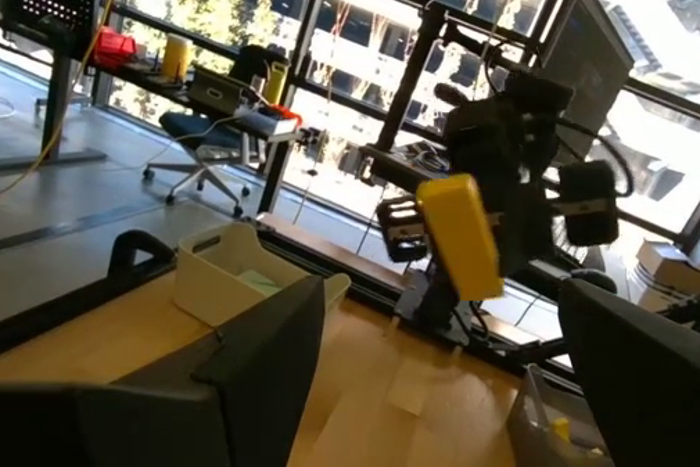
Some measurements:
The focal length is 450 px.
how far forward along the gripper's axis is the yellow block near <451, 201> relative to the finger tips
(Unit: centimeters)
19.5 centimeters
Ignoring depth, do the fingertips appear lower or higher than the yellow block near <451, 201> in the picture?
lower
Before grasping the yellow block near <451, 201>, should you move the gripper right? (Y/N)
Y
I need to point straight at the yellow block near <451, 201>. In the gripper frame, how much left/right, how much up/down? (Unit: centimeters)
right: 2.5 centimeters, down: 3.5 centimeters
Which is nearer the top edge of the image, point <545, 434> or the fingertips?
the fingertips
